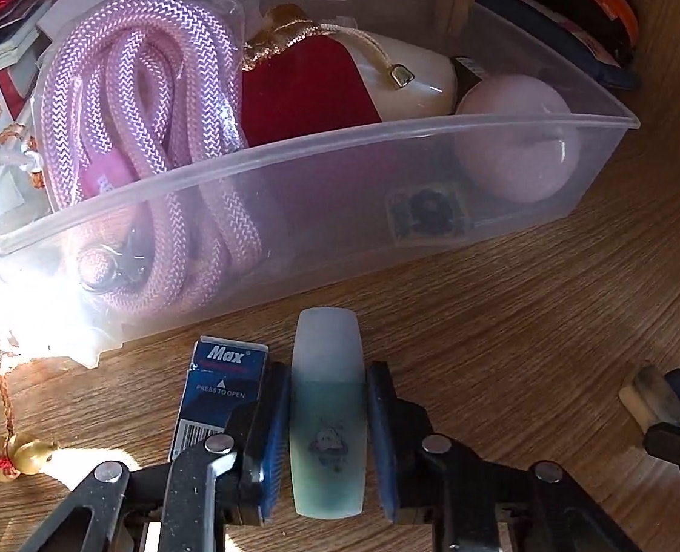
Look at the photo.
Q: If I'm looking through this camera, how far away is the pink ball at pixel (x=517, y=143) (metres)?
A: It's about 0.107 metres away.
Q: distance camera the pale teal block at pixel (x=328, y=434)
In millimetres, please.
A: I'd estimate 102 millimetres.
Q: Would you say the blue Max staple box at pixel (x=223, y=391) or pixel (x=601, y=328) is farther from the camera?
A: Pixel (x=601, y=328).
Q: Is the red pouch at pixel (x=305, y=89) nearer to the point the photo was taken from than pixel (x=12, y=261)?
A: no
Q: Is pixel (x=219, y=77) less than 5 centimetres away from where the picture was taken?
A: no
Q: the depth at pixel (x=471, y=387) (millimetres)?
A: I'd estimate 127 millimetres.
